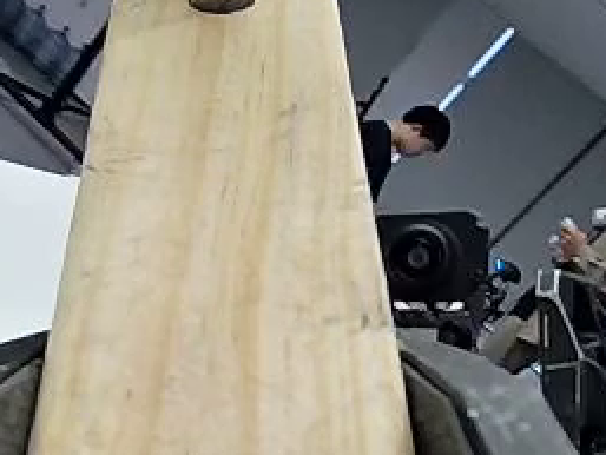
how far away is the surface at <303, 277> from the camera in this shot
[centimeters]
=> approximately 8.8 cm
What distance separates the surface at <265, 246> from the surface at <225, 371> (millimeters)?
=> approximately 19 mm
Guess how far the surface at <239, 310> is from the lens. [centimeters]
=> approximately 8.4 cm
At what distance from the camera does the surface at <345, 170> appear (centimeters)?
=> approximately 10.1 cm
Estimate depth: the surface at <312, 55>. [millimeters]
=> approximately 115 mm
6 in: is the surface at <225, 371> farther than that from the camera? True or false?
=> false
